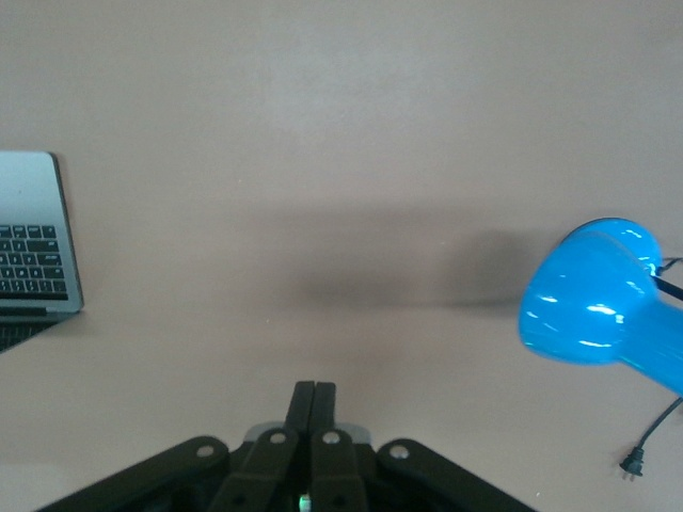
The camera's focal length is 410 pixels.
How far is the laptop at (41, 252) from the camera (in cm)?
51.1
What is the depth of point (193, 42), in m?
0.47
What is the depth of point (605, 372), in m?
0.58
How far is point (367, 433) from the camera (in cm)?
61.4
